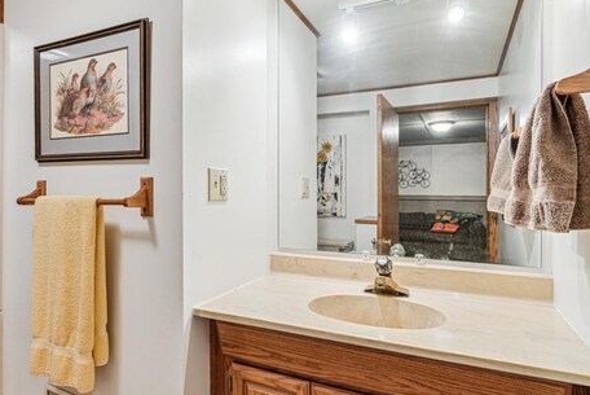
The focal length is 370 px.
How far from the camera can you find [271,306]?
4.34 feet

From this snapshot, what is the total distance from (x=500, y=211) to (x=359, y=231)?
59 cm

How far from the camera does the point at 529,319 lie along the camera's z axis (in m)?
1.24

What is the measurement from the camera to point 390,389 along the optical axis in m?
1.08

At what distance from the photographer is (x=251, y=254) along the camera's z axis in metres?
1.64

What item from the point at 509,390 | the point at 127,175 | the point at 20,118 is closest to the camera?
the point at 509,390

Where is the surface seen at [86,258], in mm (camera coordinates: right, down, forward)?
(-742, 215, 1274)

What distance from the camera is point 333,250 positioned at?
5.79 ft

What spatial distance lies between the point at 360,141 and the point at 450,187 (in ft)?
1.43

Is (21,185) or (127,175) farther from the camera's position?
(21,185)

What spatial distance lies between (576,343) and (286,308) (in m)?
0.82

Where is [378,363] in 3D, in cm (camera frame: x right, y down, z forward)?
(24, 48, 109)

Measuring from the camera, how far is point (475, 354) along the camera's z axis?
3.22 feet

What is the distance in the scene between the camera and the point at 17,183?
1.59m

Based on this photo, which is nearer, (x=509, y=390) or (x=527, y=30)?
(x=509, y=390)

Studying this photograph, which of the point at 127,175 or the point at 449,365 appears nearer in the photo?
the point at 449,365

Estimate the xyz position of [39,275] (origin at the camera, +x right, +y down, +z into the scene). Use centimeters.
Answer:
(-100, 30, 139)

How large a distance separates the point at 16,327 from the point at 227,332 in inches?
41.5

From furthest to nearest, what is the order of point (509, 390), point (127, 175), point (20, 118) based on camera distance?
point (20, 118), point (127, 175), point (509, 390)

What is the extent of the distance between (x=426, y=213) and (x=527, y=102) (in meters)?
0.56

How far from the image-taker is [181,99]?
1210 millimetres

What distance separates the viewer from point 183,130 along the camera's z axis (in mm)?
1216

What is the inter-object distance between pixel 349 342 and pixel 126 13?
1.35 metres
